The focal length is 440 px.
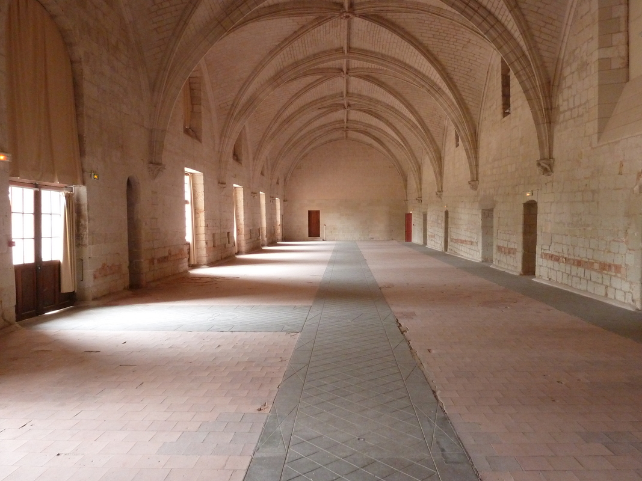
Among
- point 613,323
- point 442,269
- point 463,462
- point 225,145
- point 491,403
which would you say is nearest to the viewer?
point 463,462

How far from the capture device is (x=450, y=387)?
3617 mm

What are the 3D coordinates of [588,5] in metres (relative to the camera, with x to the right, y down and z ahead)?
(4.70, -4.13, 7.61)

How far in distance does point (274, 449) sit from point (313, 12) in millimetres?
11784

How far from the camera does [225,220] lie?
1563cm

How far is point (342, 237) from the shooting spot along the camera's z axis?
1157 inches

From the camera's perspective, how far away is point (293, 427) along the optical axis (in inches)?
116

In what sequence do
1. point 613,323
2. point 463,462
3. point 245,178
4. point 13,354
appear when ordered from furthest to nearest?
point 245,178, point 613,323, point 13,354, point 463,462

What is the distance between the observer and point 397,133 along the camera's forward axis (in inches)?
936

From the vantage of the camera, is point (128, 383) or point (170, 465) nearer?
point (170, 465)

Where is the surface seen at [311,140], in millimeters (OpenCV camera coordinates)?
(-593, -6265, 27406)

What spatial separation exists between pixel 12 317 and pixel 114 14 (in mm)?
5738

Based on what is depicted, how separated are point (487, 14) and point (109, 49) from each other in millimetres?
7614

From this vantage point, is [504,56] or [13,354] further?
[504,56]

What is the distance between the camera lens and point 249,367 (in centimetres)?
421

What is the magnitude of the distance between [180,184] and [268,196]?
13284mm

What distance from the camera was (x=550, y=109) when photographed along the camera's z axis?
9137 millimetres

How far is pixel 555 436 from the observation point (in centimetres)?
278

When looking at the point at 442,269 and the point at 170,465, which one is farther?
the point at 442,269

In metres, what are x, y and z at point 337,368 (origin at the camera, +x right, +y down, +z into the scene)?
(0.16, 1.20, 4.13)

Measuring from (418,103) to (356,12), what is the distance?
23.3ft

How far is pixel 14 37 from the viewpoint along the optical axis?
5953mm

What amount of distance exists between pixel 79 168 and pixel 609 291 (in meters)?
8.94
